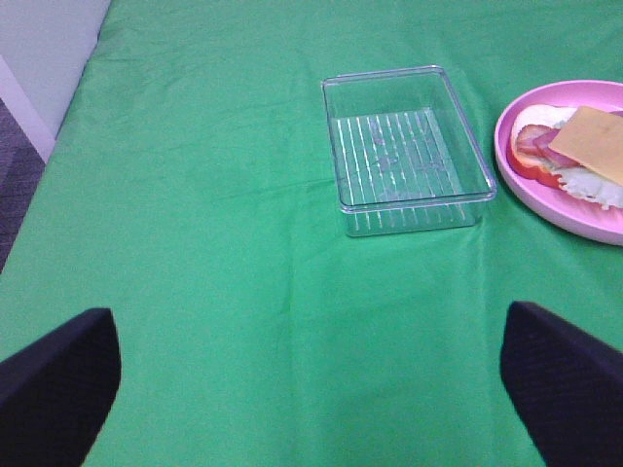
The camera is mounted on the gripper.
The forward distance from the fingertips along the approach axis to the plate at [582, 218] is 29 centimeters.
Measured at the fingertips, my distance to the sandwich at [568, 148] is 40 centimeters.
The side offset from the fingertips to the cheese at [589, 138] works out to 26 centimeters right.
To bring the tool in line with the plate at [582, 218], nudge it right.
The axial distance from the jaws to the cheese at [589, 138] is 33 centimeters.
